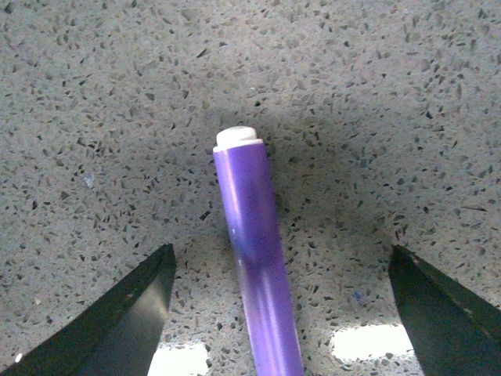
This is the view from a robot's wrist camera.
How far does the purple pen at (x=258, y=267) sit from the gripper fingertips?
1 cm
